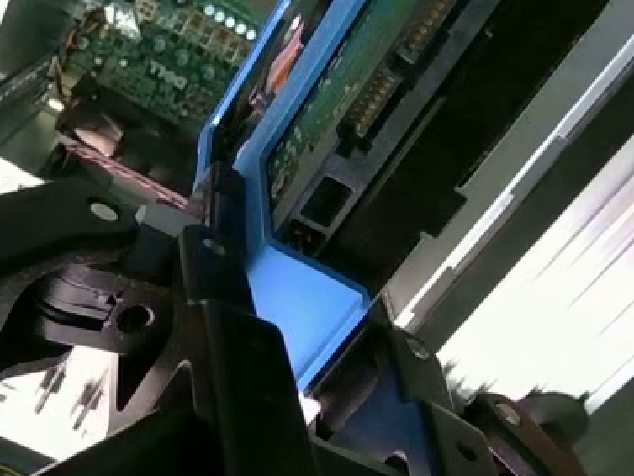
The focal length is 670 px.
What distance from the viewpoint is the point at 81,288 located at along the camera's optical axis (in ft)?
0.340

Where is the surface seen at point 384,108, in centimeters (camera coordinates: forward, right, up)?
(12.5, 1.2, 2.3)

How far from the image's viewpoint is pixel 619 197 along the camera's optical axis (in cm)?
51.3

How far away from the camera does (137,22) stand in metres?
0.417

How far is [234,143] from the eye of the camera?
0.196m

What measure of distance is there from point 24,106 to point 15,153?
66 mm

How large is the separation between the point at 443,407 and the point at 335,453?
3.1cm

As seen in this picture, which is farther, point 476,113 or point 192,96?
point 192,96

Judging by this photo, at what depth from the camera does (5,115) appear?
0.349 metres

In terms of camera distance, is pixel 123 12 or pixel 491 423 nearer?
pixel 491 423

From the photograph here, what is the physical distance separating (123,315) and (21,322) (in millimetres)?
17

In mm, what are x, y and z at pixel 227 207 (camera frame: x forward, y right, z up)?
(142, -19, 6)

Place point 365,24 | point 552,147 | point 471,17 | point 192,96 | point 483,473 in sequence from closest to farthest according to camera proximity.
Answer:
1. point 483,473
2. point 471,17
3. point 365,24
4. point 552,147
5. point 192,96

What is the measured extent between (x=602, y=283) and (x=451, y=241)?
0.841 feet

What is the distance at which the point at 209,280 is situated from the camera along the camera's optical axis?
0.353ft

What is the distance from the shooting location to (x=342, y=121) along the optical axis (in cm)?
12.9

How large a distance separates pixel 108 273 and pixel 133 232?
0.010 meters

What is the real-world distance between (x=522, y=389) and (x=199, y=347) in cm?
54.5

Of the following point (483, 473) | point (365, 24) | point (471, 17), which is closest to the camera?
point (483, 473)

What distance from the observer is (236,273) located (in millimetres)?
114

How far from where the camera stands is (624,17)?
0.311 metres

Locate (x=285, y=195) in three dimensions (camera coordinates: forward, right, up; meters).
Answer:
(0.140, -0.007, 0.009)

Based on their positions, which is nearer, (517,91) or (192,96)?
(517,91)
